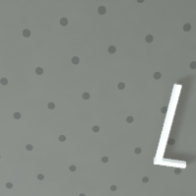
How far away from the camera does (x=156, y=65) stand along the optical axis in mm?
235

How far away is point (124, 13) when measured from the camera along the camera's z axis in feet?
0.741

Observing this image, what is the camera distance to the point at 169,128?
242 mm

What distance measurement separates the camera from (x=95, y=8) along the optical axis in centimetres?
22.4

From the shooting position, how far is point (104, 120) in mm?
243

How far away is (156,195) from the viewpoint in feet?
0.856
